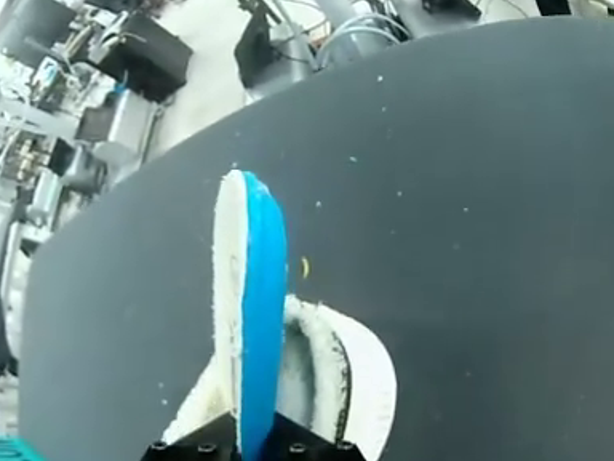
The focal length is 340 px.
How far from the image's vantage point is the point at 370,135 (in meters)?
0.202

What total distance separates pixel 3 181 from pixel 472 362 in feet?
12.782

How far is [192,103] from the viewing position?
69.99 inches

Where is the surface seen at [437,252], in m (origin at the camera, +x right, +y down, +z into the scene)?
(0.065, 0.008, 0.159)

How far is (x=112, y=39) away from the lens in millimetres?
1545

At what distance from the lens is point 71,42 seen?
1.541 metres

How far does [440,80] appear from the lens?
0.191 m

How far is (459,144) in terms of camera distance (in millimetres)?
172

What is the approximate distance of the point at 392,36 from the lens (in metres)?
0.814

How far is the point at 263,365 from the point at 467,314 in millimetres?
104

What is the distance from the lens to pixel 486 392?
0.405 feet

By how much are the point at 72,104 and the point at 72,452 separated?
3.604 m

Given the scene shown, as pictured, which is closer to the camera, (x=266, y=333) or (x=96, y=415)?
(x=266, y=333)

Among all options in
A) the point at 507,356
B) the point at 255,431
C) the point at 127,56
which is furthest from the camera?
the point at 127,56

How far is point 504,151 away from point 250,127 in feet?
0.613

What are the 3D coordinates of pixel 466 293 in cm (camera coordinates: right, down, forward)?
(7.6, 2.6, 14.5)

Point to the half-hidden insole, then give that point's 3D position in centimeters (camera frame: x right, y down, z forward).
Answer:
(256, 301), at (-1.3, 1.8, 8.6)

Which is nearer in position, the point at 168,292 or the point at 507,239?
the point at 507,239
